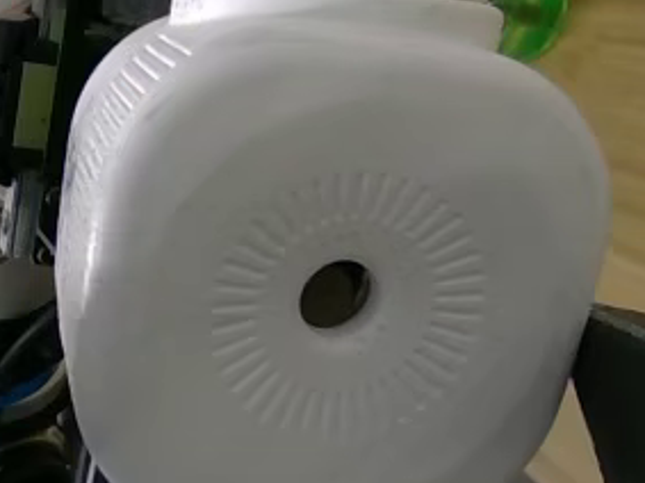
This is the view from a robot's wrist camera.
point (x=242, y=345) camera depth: 0.093 m
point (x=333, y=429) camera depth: 0.099 m
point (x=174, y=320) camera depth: 0.089 m
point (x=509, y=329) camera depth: 0.095 m
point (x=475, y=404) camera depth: 0.098 m
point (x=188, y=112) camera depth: 0.081 m
